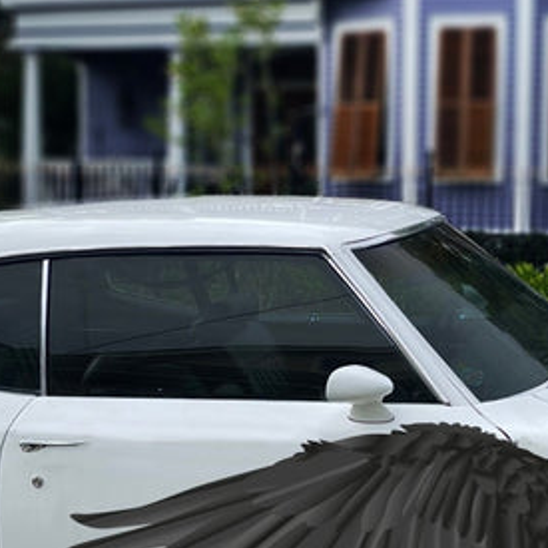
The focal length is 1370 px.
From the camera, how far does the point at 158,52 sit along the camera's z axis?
2228 cm

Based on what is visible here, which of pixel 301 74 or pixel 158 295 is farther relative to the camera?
pixel 301 74

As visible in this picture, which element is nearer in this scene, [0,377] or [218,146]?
[0,377]

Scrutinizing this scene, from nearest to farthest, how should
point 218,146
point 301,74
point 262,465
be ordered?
point 262,465 < point 218,146 < point 301,74

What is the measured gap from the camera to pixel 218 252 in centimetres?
396

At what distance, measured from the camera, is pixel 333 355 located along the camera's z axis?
3840 mm

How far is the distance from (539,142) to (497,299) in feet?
45.7

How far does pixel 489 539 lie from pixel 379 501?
0.99 feet

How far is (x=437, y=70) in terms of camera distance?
18.0 metres

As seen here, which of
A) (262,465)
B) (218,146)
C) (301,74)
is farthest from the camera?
(301,74)

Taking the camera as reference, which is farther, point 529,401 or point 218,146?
point 218,146

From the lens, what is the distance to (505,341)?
13.1 ft

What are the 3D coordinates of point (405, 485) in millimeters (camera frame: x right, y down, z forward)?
(347, 556, 3631)

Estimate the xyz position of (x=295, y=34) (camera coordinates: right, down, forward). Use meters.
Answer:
(0.31, -3.36, 19.17)

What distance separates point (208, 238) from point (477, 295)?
84 centimetres

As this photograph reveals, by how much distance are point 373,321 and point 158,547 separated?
33.5 inches

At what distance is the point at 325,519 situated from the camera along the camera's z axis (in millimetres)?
3658

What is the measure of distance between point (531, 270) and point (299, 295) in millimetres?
1878

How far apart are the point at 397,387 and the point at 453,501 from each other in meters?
0.34

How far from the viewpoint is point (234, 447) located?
371 cm

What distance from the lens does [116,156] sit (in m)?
22.6

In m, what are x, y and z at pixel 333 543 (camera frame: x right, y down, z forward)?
(0.16, 0.71, 3.66)

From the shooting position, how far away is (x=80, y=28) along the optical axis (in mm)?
20363
